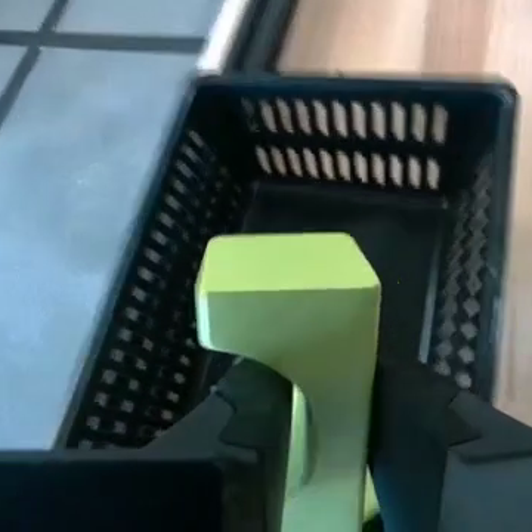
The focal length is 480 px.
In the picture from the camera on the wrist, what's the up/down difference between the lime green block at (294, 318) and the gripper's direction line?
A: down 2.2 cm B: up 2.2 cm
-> B
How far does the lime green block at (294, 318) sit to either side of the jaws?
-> Left 0.8 cm.
